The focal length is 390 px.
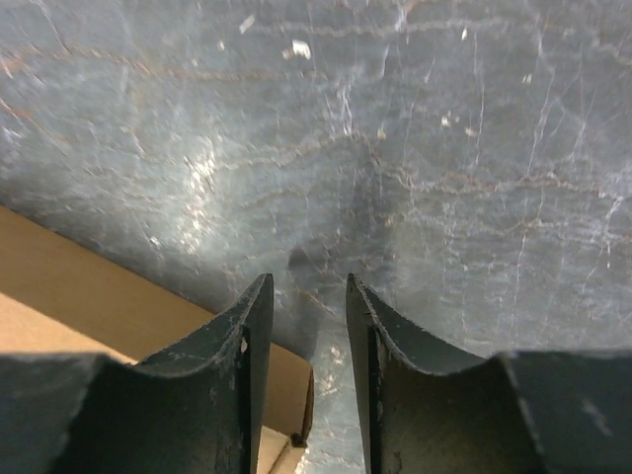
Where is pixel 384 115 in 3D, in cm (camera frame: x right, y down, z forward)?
(2.8, -4.9, 15.5)

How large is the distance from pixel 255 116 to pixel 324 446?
158 millimetres

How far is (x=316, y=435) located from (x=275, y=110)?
0.500 ft

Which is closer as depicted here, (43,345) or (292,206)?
(43,345)

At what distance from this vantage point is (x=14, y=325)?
127mm

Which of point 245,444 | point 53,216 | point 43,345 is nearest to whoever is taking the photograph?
point 245,444

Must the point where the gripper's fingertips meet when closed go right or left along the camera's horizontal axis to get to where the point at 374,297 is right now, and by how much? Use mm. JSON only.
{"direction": "right", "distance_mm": 21}

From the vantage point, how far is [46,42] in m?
0.156

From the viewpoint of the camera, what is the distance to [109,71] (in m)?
0.157

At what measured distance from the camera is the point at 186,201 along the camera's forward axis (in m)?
0.167

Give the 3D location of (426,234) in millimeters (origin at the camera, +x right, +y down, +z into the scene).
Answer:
(47, -1, 164)

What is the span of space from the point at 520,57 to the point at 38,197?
0.691ft

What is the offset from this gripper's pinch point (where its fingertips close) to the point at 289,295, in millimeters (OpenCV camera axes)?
(-9, 8, 24)

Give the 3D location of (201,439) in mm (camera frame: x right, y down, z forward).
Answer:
(-18, 32, 61)

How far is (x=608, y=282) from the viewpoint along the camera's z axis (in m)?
0.164

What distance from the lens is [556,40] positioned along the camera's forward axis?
0.479ft

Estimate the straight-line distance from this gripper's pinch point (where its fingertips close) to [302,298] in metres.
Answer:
0.026

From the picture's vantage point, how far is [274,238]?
0.168 metres

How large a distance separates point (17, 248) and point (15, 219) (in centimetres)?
2.5

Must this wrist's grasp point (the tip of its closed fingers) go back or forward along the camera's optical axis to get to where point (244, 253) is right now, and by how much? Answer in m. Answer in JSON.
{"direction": "forward", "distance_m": 0.021}

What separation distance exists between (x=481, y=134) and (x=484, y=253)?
0.162 ft

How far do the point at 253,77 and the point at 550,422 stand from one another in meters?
0.153

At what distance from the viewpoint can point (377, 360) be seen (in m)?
0.086

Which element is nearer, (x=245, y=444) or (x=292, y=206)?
(x=245, y=444)

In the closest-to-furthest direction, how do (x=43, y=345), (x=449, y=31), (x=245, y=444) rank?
1. (x=245, y=444)
2. (x=43, y=345)
3. (x=449, y=31)

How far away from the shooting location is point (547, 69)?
0.148m
